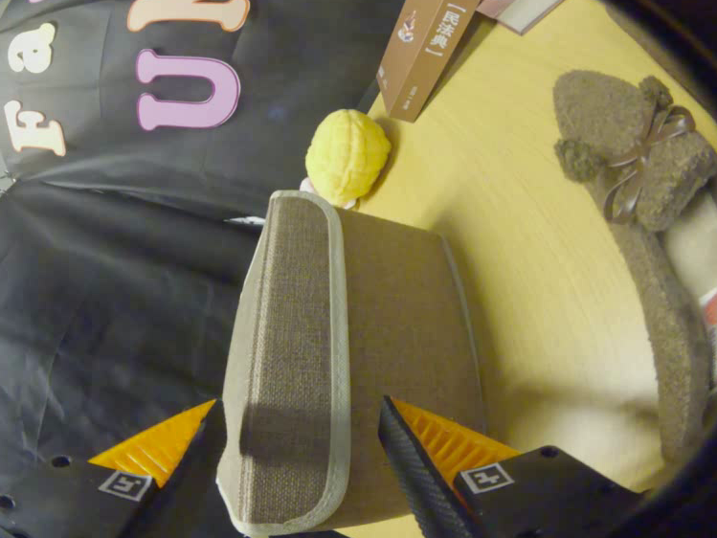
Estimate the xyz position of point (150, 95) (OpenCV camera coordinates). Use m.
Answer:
(-0.529, -0.561, 0.586)

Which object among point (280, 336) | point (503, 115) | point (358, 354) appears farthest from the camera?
point (503, 115)

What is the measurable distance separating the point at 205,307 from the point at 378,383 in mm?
694

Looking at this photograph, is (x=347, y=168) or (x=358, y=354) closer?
(x=358, y=354)

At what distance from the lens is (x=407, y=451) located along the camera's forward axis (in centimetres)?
9.9

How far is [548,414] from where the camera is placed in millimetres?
157

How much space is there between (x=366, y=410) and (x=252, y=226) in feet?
3.085

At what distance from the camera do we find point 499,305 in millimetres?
232

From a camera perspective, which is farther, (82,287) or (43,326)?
(82,287)

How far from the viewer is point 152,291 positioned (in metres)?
0.692

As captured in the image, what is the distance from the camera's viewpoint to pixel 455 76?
0.304 m

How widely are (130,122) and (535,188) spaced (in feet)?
3.260

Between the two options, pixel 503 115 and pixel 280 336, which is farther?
pixel 503 115

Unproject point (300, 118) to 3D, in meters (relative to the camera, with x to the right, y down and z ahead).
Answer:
(-0.139, -0.466, 0.743)

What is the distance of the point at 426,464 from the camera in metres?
0.083

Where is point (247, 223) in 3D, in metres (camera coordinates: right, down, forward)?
(-0.365, -0.178, 0.991)

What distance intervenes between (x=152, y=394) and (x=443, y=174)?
0.724 metres

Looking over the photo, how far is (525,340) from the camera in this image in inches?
7.82

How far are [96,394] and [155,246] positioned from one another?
0.527m

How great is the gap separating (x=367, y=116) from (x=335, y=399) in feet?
1.492

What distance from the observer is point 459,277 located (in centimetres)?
27.5

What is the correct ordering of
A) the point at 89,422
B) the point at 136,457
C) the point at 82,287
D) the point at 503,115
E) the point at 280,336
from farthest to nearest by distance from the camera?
the point at 82,287 → the point at 89,422 → the point at 503,115 → the point at 280,336 → the point at 136,457

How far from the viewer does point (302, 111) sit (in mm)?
724
